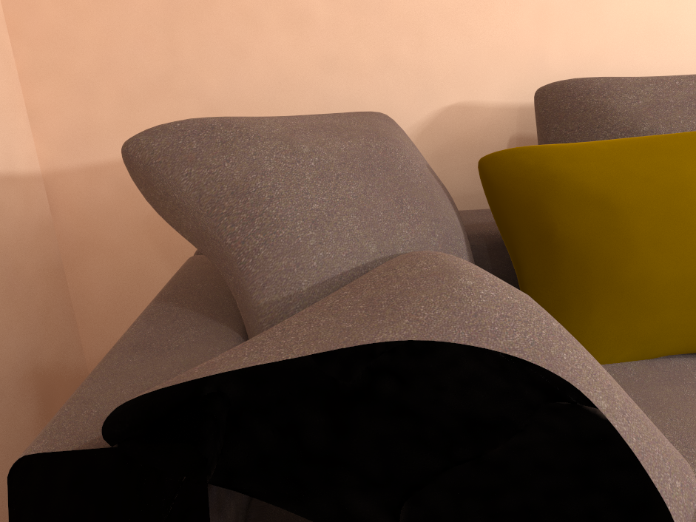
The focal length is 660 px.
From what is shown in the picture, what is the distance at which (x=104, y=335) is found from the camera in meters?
2.26

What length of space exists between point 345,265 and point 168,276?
117 cm

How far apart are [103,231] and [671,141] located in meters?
1.67

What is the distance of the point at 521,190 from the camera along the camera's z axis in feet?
4.53

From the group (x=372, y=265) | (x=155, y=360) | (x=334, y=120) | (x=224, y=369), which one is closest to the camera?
(x=224, y=369)

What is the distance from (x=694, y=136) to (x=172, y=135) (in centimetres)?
112

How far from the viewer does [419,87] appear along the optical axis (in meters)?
1.92

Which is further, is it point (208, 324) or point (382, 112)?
point (382, 112)

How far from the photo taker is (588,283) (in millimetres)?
1317

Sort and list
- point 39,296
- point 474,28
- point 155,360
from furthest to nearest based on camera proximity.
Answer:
point 39,296 > point 474,28 > point 155,360

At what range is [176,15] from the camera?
6.20ft

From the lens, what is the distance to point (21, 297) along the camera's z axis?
1.94m

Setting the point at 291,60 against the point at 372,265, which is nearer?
the point at 372,265

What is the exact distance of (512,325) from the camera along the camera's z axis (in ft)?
2.98

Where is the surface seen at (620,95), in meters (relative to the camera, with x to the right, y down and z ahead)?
(0.66, -0.40, 1.58)

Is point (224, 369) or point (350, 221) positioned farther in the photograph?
point (350, 221)

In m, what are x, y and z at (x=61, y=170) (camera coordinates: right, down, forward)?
(-0.90, -0.28, 2.07)

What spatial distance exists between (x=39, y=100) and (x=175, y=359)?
129cm

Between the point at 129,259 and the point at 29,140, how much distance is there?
1.53 feet

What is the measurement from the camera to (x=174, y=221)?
47.6 inches

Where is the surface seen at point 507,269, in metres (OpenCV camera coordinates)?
(0.39, 0.02, 1.61)

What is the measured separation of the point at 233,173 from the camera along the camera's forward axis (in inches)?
46.3

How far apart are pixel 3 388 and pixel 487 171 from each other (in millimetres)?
1429
